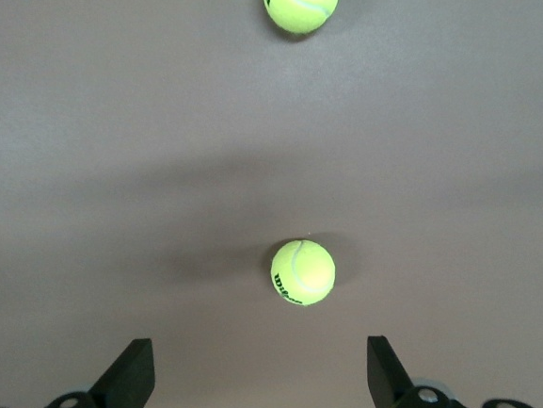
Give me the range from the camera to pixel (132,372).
129mm

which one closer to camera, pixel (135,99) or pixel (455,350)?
pixel (135,99)

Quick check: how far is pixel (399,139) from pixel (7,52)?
400mm

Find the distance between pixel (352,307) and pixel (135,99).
333mm

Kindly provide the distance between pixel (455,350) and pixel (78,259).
469mm

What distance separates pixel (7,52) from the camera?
364mm

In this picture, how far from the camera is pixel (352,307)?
431mm

